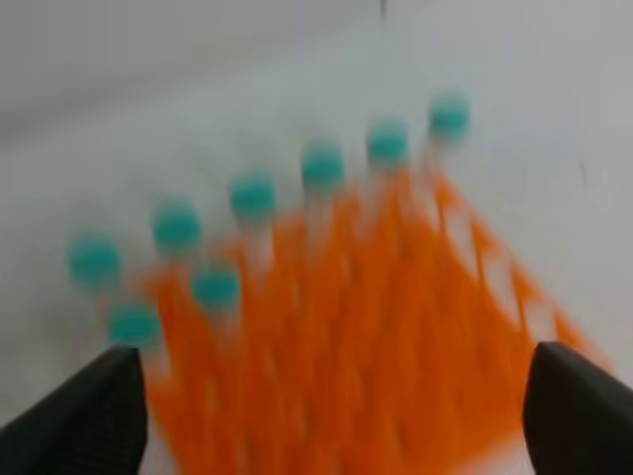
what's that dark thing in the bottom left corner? it looks like one of the gripper's fingers.
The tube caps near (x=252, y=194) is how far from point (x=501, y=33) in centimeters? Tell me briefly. The distance from point (x=501, y=33) to the tube caps near (x=252, y=194) is 29.0 centimetres.
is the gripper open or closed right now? it's open, with a wide gap between the two fingers.
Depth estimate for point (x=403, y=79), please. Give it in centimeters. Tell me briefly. In this image, the depth of point (x=403, y=79) is roughly 50.9 centimetres.
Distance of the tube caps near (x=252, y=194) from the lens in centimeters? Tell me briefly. The tube caps near (x=252, y=194) appears at a camera distance of 43.6 centimetres.
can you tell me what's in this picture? it's a blurry view of a bright orange rack-like object with a bunch of teal round-topped things along it, on a pale surface, with two dark gripper fingers at the bottom corners.
